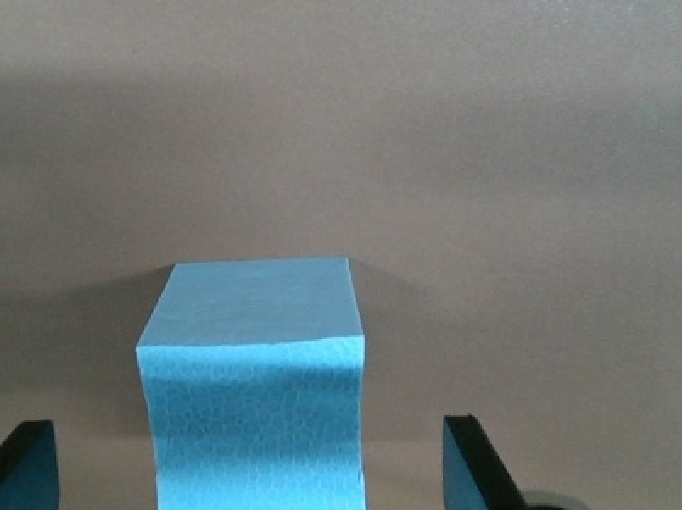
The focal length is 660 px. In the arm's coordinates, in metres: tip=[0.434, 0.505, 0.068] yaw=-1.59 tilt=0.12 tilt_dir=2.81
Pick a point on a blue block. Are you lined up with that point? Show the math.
Blue block: at (255, 395)
Spot straight below the gripper: (252, 424)
Offset right in the picture ≈ 0.001 m
Offset up in the picture ≈ 0.008 m
Picture right, in the arm's axes = (cos(yaw), sin(yaw)) = (cos(-1.59), sin(-1.59)) = (-0.019, -1.000)
Picture up, in the arm's axes = (-sin(yaw), cos(yaw)) = (1.000, -0.019)
Move = offset right · picture right + offset up · picture up = 0.001 · (-0.019, -1.000) + 0.008 · (1.000, -0.019) = (0.008, -0.001) m
Target = tip + move = (0.434, 0.505) + (0.008, -0.001) = (0.442, 0.504) m
Length of the move = √(0.008² + (-0.001)²) = 0.008 m
Lined up (within 0.02 m)? 0.008 < 0.02, so yes
